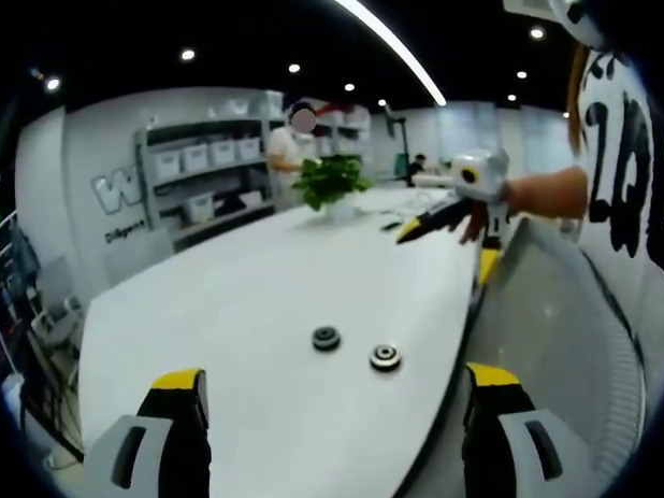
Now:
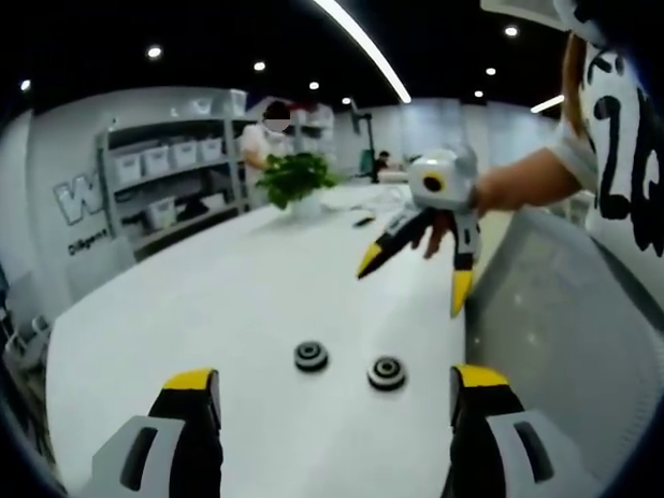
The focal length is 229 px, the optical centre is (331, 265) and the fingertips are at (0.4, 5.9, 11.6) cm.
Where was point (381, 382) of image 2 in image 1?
[380, 364]
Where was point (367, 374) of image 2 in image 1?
[369, 357]
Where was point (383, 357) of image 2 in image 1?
[384, 343]
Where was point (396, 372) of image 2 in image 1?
[393, 355]
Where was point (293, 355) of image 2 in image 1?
[311, 337]
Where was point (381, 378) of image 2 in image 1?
[381, 360]
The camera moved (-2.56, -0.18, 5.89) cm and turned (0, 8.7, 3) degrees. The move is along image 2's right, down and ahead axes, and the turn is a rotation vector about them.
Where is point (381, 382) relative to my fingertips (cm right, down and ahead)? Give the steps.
In image 1: (380, 364)
Lens distortion: significant, but it mostly cancels in the depth
With the camera's turn undone = (380, 364) rotated by (0, -8.7, -3) degrees = (349, 360)
Parallax in x = 349 - 381 = -32 px
Pixels from centre = 349 - 331 = 18 px
Depth = (focal length × move right - pixels from centre × move ahead) / parallax = (229 × (-2.56) - 18 × 5.89) / (-32) = (-586.24 - 106.02) / (-32) = -692.26 / (-32) = 21.6 cm
Right of the camera ≈ 5.3 cm
Down from the camera ≈ 12.4 cm
Offset = (right, down, depth) - fingertips = (5.3, 12.4, 21.6) - (0.4, 5.9, 11.6) = (4.9, 6.5, 10.0) cm
Between the fingers? no
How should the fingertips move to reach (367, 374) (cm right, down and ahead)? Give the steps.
In image 1: (369, 357)
Lens distortion: small
With the camera's turn undone = (369, 357) rotated by (0, -8.7, -3) degrees = (339, 354)
Parallax in x = 339 - 367 = -28 px
Pixels from centre = 339 - 331 = 8 px
Depth = (focal length × move right - pixels from centre × move ahead) / parallax = (229 × (-2.56) - 8 × 5.89) / (-28) = (-586.24 - 47.12) / (-28) = -633.36 / (-28) = 22.6 cm
Right of the camera ≈ 3.9 cm
Down from the camera ≈ 11.9 cm
Offset = (right, down, depth) - fingertips = (3.9, 11.9, 22.6) - (0.4, 5.9, 11.6) = (3.5, 6.0, 11.0) cm
Between the fingers? no
